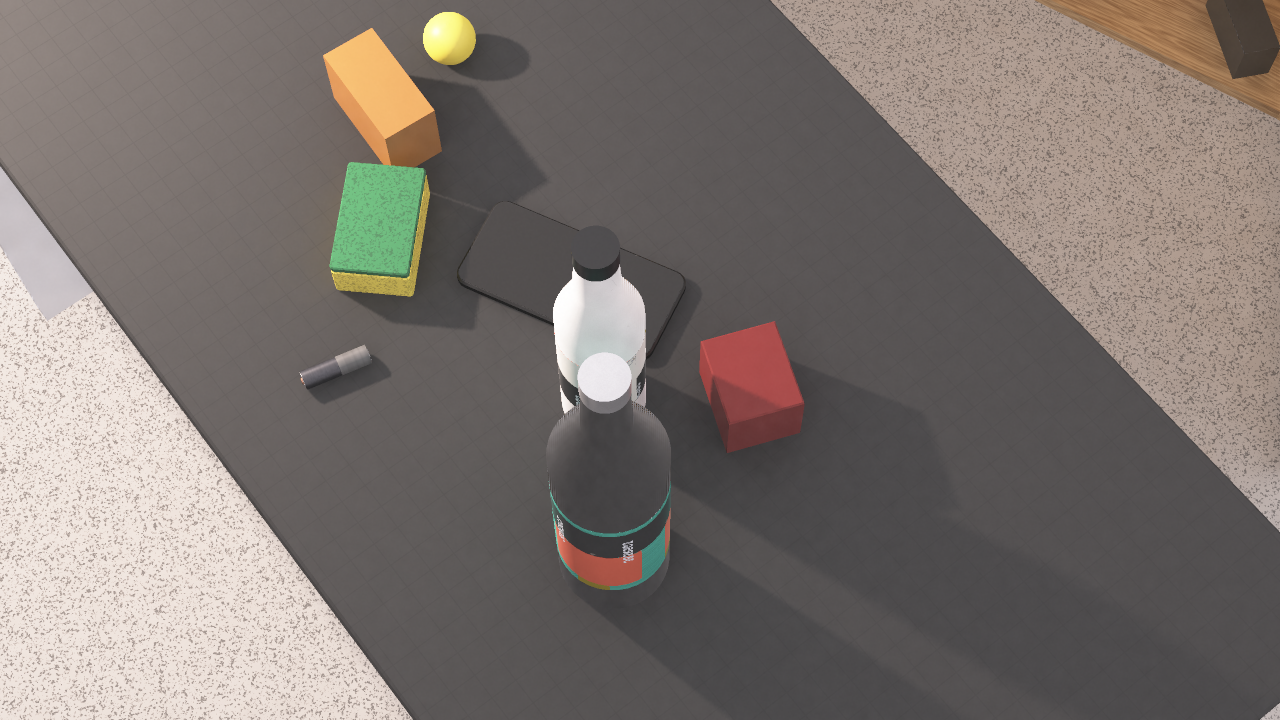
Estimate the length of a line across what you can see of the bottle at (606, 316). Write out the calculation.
Actual span: about 5.8 cm
Edge pixels: (554, 321), (644, 314)
Span in the image = sqrt((644 - 554)^2 + (321 - 314)^2) = 90 px
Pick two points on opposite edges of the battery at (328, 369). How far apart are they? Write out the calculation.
Actual span: about 5.1 cm
Edge pixels: (301, 381), (368, 353)
Span in the image = sqrt((368 - 301)^2 + (381 - 353)^2) = 73 px
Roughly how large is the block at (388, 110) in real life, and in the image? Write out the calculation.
Actual span: about 10.3 cm
Edge pixels: (341, 45), (425, 160)
Span in the image = sqrt((425 - 341)^2 + (160 - 45)^2) = 142 px
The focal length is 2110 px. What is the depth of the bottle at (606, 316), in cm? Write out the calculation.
Distance = focal length * actual span / span in the image = 2110 * 5.8 / 90 = 136.0 cm
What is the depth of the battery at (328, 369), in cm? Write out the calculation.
Distance = focal length * actual span / span in the image = 2110 * 5.1 / 73 = 147.4 cm
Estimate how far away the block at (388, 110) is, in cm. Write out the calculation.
Distance = focal length * actual span / span in the image = 2110 * 10.3 / 142 = 153.0 cm
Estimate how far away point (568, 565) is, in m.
1.392
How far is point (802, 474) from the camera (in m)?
1.472
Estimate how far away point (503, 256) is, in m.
1.535
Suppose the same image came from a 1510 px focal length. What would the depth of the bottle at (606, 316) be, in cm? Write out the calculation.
Distance = focal length * actual span / span in the image = 1510 * 5.8 / 90 = 97.3 cm
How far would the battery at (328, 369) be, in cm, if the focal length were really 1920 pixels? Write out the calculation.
Distance = focal length * actual span / span in the image = 1920 * 5.1 / 73 = 134.1 cm
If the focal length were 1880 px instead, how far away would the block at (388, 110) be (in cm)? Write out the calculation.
Distance = focal length * actual span / span in the image = 1880 * 10.3 / 142 = 136.4 cm
